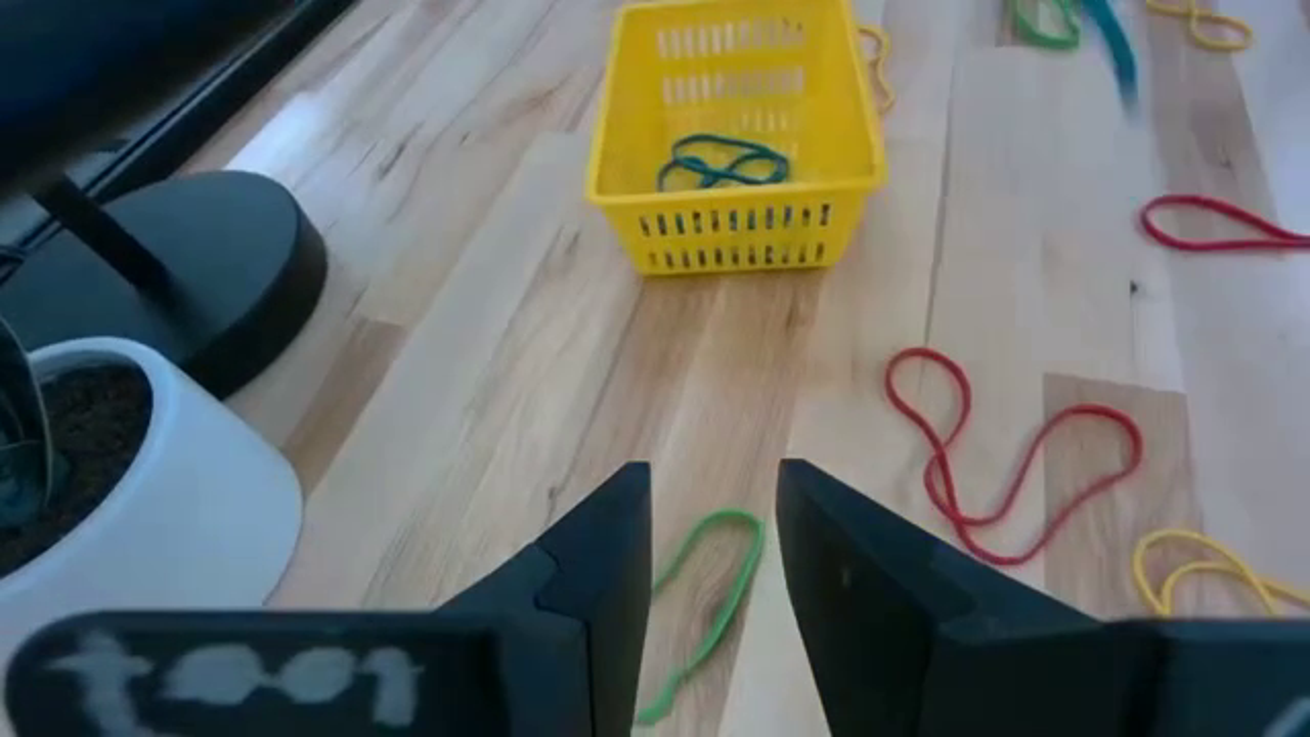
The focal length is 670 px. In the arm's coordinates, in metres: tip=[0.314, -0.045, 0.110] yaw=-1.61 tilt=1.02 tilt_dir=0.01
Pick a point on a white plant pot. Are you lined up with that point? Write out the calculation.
White plant pot: at (185, 543)
Spot straight below the gripper: (727, 679)
Gap right in the picture ≈ -0.165 m
Gap up in the picture ≈ 0.034 m
Picture right, in the arm's axes = (cos(yaw), sin(yaw)) = (cos(-1.61), sin(-1.61)) = (-0.039, -0.999)
Picture up, in the arm's axes = (-sin(yaw), cos(yaw)) = (0.999, -0.039)
Move = gap right × picture right + gap up × picture up = -0.165 × (-0.039, -0.999) + 0.034 × (0.999, -0.039) = (0.040, 0.164) m
Goal = tip + move = (0.314, -0.045) + (0.040, 0.164) = (0.354, 0.119) m
Length of the move = √(0.040² + 0.164²) = 0.169 m
Lined up (within 0.02 m)? 0.169 ≥ 0.02, so no
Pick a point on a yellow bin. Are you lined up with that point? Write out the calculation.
Yellow bin: at (729, 68)
Spot straight below the gripper: (727, 679)
Gap right in the picture ≈ 0.021 m
Gap up in the picture ≈ 0.297 m
Picture right, in the arm's axes = (cos(yaw), sin(yaw)) = (cos(-1.61), sin(-1.61)) = (-0.039, -0.999)
Picture up, in the arm's axes = (-sin(yaw), cos(yaw)) = (0.999, -0.039)
Move = gap right × picture right + gap up × picture up = 0.021 × (-0.039, -0.999) + 0.297 × (0.999, -0.039) = (0.296, -0.033) m
Goal = tip + move = (0.314, -0.045) + (0.296, -0.033) = (0.610, -0.078) m
Length of the move = √(0.296² + (-0.033)²) = 0.298 m
Lined up (within 0.02 m)? 0.298 ≥ 0.02, so no
